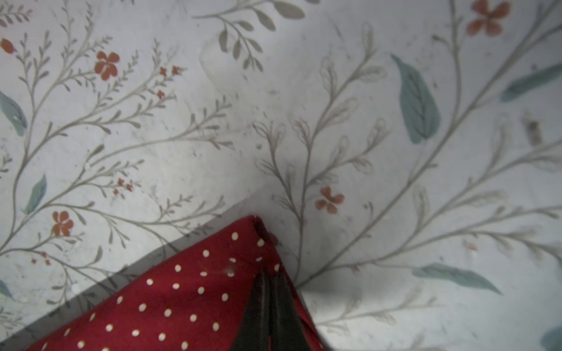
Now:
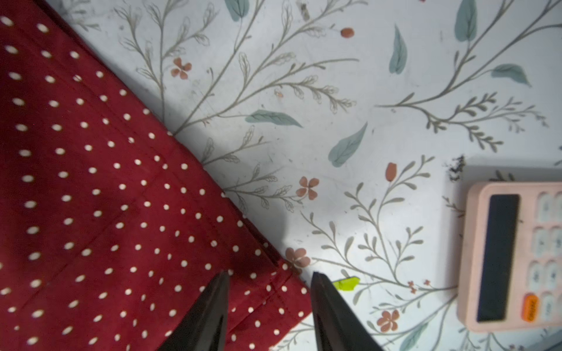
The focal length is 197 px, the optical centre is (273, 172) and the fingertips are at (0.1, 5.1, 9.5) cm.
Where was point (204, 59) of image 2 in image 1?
[363, 191]
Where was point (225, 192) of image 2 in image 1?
out of view
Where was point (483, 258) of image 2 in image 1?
out of view
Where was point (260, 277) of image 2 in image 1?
out of view
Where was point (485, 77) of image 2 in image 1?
out of view
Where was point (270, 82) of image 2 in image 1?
[459, 228]
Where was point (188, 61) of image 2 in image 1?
[340, 191]
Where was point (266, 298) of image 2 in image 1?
out of view
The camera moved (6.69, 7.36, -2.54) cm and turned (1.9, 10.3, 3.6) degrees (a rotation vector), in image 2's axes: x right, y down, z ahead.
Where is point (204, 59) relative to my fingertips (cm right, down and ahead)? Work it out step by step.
In image 1: (363, 191)
Lens distortion: small
With the camera's turn undone = (363, 191) rotated by (-1.9, -10.3, -3.6) degrees = (324, 192)
Parallax in y = 192 - 59 = 133 px
Pixels from centre = 192 - 172 = 20 px
Depth = (focal length · move down - pixels from centre · move ahead) / parallax = (197 · 7.36 - 20 · (-2.54)) / 133 = (1449.92 - (-50.8)) / 133 = 1500.72 / 133 = 11.3 cm
Right of the camera ≈ -3.9 cm
Down from the camera ≈ -6.1 cm
Offset = (right, down, depth) - fingertips = (-3.9, -6.1, 11.3) - (0.1, 5.1, 9.5) = (-4.0, -11.2, 1.8) cm
Would closing now pinch that exact spot? no
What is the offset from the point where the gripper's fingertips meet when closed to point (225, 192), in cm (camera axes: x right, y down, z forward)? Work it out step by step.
In image 1: out of view, so can't triangulate
Depth ≈ 12.8 cm
Right of the camera = (x - centre x) · depth / focal length = (225 - 273) · 12.8 / 197 = -3.1 cm
Down from the camera = (y - centre y) · depth / focal length = (192 - 172) · 12.8 / 197 = 1.3 cm
Offset = (right, down, depth) - fingertips = (-3.1, 1.3, 12.8) - (0.1, 5.1, 9.5) = (-3.2, -3.8, 3.3) cm
Would closing now pinch that exact spot? no
